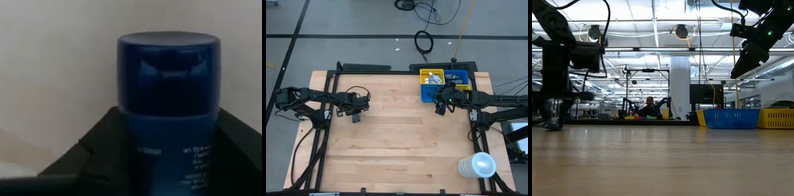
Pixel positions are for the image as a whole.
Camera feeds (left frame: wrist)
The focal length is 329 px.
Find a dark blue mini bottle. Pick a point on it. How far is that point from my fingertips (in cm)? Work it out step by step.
Where the fingertips would meet: at (166, 114), depth ≈ 11.0 cm
Dark blue mini bottle: at (170, 90), depth ≈ 8.1 cm
Ahead = object depth − fingertip depth = 8.1 − 11.0 = -2.9 cm
Right of the fingertips ≈ -0.2 cm
Down from the fingertips ≈ -1.1 cm
Total distance = √(ahead² + right² + down²) = √((-2.9)² + (-0.2)² + (-1.1)²) = 3.1 cm
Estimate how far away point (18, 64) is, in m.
0.10
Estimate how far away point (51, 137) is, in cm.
10.7
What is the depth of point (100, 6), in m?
0.10
